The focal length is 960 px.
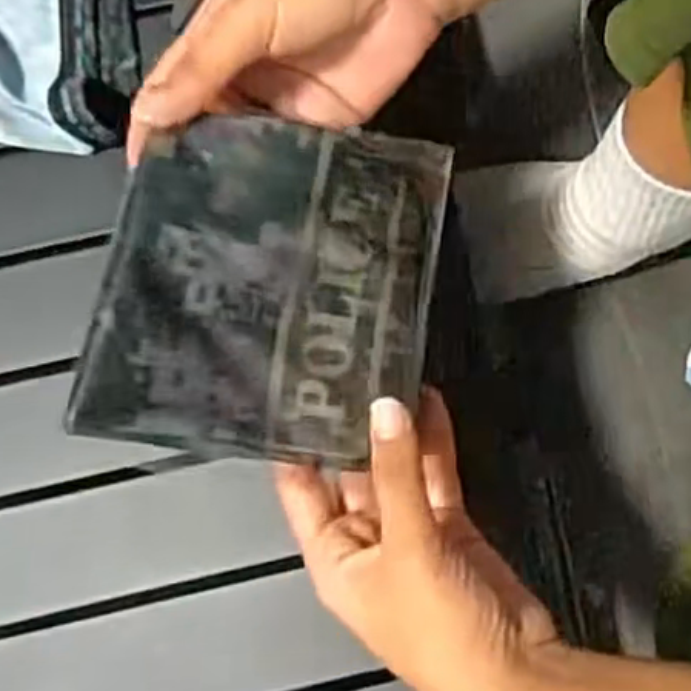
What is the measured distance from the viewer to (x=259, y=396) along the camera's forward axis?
0.35 m

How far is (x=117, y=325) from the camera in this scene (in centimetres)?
33.7

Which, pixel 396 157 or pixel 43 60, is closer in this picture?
pixel 396 157

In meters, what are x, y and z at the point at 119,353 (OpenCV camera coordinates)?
(-0.074, 0.002, 0.337)

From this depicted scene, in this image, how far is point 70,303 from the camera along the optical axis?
50.3 centimetres

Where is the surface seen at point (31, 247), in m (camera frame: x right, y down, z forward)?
(-0.155, -0.051, 0.510)

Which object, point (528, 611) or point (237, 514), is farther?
point (237, 514)

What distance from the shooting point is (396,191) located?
0.37 meters

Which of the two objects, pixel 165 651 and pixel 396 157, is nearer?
pixel 396 157

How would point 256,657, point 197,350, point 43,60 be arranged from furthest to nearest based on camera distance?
1. point 43,60
2. point 256,657
3. point 197,350

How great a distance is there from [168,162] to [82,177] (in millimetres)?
175

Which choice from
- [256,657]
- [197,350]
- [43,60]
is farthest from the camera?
[43,60]

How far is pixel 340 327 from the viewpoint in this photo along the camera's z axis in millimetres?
364

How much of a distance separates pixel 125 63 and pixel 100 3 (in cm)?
3.5

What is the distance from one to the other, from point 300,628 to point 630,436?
199 millimetres

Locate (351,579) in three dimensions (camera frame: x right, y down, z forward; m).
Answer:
(0.003, 0.083, 0.349)

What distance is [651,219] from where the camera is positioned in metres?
0.46

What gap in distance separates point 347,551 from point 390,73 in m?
0.18

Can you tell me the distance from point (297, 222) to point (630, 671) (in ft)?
0.65

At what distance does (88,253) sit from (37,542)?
0.14 meters

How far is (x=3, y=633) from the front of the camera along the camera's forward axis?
48.4cm

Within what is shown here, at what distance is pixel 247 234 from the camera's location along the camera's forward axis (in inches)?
13.67

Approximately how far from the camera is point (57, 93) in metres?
0.50
